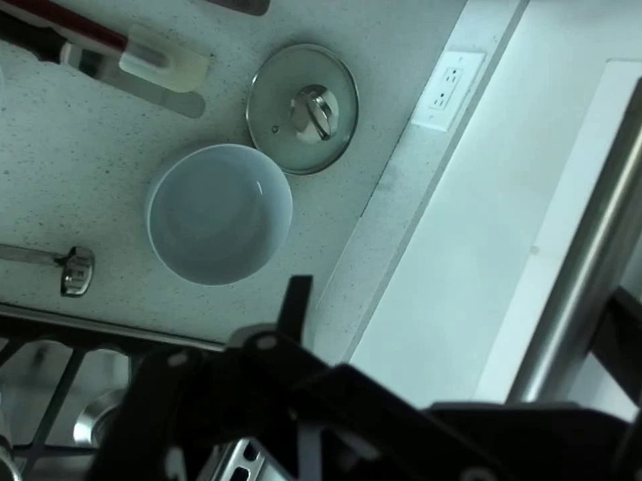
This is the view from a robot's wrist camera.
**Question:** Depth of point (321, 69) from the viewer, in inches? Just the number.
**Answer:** 25.8

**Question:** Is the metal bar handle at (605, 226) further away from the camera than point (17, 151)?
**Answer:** no

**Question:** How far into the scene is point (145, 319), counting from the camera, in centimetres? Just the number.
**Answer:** 65.5

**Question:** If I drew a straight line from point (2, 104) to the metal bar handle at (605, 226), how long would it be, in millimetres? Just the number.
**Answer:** 549

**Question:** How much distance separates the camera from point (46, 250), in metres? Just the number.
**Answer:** 0.565

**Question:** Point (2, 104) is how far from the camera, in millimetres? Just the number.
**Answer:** 499

